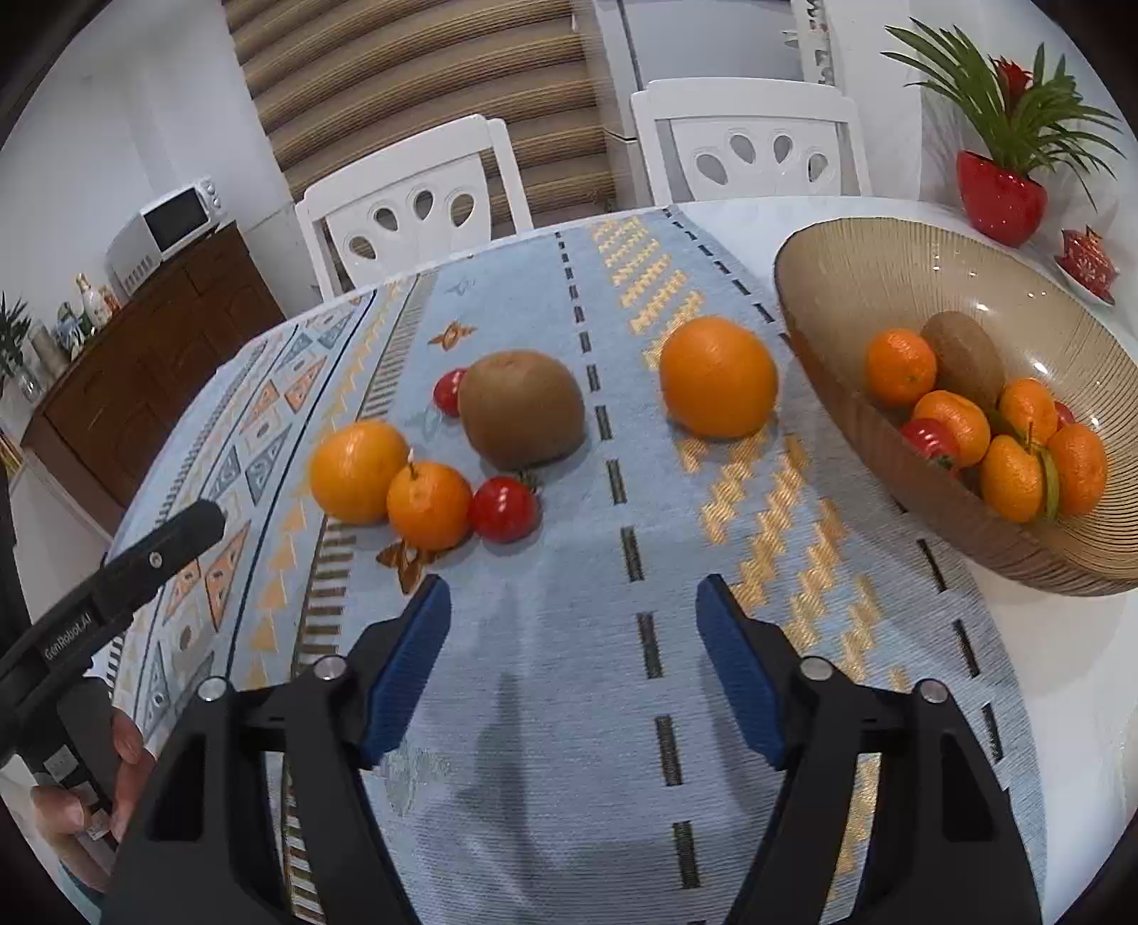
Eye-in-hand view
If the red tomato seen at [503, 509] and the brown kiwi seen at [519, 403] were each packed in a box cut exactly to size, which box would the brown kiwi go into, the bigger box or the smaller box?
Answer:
The bigger box.
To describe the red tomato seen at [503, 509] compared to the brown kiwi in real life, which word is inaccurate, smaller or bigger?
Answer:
Bigger.
